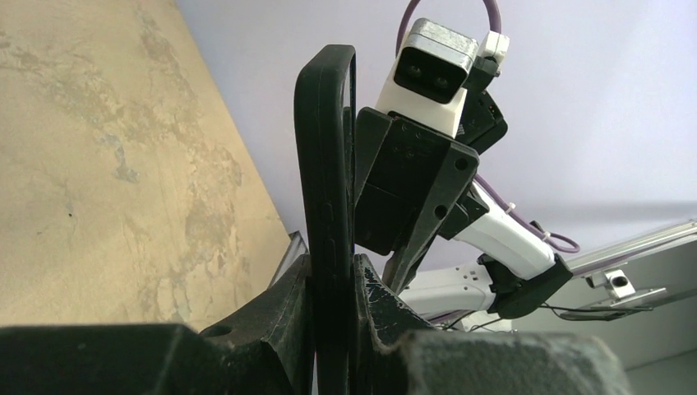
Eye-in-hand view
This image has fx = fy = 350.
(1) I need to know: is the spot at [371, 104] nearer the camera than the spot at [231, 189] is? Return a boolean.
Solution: false
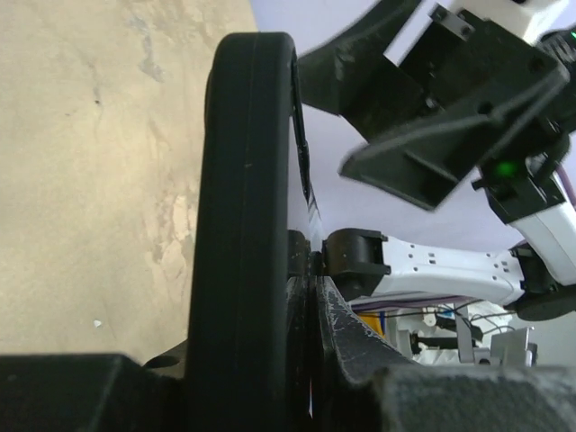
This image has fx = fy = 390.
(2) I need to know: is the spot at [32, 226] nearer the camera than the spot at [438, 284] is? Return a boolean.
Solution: true
